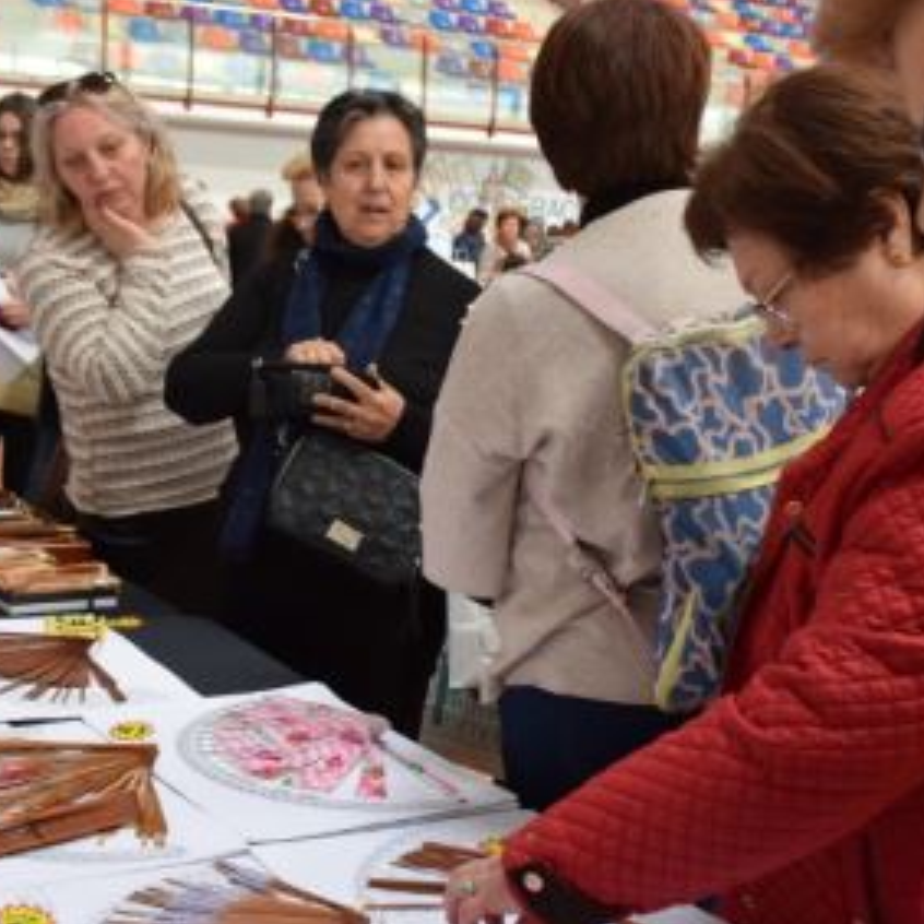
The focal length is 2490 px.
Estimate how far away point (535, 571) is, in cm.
253.1
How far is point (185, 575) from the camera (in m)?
3.817
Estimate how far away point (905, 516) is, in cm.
195.7
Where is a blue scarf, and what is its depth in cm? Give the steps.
Pixel: (309, 326)
Opposite edges: (224, 552), (411, 221)
Span in the image = √((411 - 224)² + (552 - 221)²) = 380 px
Physical span ≈ 51.7 cm
Distance = focal length × physical span / span in the image = 2490 × 51.7 / 380 = 338.8 cm
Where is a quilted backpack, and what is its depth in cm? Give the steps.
Pixel: (699, 466)
Opposite edges: (699, 322), (699, 706)
Span in the image = 706 - 322 = 384 px
Physical span ≈ 35.9 cm
Distance = focal length × physical span / span in the image = 2490 × 35.9 / 384 = 232.8 cm
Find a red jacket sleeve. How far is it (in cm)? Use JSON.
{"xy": [807, 702], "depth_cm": 194.5}
